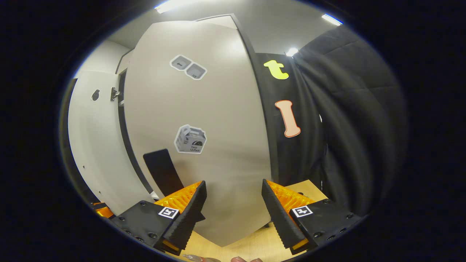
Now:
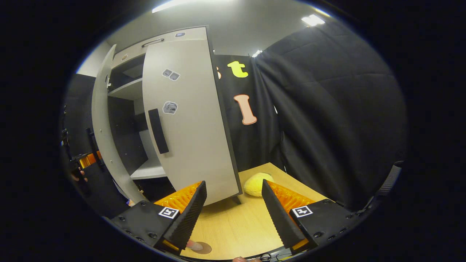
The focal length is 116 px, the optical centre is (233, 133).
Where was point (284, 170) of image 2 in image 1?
[320, 187]
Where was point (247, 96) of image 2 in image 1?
[289, 103]
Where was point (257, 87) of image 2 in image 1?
[299, 91]
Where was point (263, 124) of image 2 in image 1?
[306, 136]
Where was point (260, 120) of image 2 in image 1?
[303, 131]
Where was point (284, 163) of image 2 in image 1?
[322, 181]
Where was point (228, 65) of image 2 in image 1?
[265, 65]
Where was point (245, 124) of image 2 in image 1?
[288, 137]
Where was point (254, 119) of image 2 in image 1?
[297, 130]
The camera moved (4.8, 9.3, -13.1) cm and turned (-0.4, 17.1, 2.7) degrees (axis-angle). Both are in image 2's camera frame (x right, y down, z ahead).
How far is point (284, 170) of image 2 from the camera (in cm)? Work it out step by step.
In image 1: (320, 187)
Lens distortion: too large to triangulate
Depth ≈ 109.9 cm
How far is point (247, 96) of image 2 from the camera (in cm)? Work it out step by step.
In image 1: (289, 103)
Lens distortion: too large to triangulate
Depth ≈ 100.6 cm
